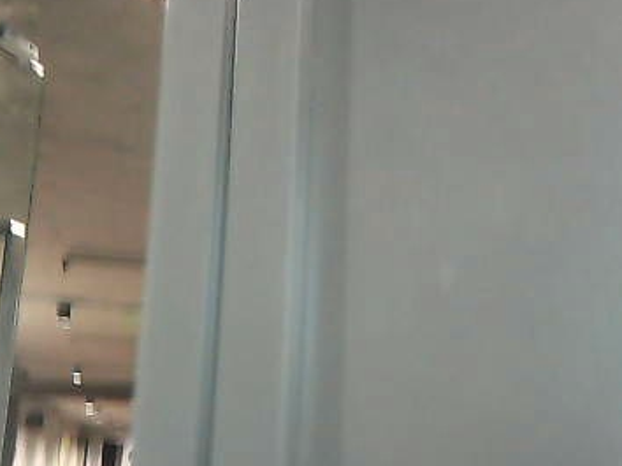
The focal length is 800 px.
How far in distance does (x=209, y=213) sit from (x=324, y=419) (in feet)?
0.249

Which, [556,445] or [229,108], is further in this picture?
[229,108]

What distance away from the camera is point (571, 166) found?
0.234 meters

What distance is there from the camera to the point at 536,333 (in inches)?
8.73

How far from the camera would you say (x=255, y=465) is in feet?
0.754

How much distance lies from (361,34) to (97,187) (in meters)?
3.081

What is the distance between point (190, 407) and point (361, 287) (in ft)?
0.207

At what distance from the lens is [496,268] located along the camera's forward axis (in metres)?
0.231

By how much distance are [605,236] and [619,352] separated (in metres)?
0.033

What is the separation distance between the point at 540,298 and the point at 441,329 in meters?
0.029

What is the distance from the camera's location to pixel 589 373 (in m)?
0.214

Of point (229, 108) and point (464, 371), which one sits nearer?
point (464, 371)

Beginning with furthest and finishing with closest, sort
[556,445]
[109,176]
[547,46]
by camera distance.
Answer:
[109,176] > [547,46] > [556,445]

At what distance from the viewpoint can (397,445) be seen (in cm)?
22.3

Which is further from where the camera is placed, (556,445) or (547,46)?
(547,46)

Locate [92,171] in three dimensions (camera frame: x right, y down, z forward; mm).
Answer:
(-840, -235, 3075)

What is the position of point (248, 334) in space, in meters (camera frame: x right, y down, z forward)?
(-0.019, 0.031, 0.243)

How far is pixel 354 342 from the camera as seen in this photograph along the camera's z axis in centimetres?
23.8

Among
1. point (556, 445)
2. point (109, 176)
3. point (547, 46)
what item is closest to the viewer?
point (556, 445)

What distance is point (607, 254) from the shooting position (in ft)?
0.731

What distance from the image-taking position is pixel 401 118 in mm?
257

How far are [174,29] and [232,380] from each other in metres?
0.124

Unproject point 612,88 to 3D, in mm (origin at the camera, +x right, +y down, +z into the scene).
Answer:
(87, -41, 238)
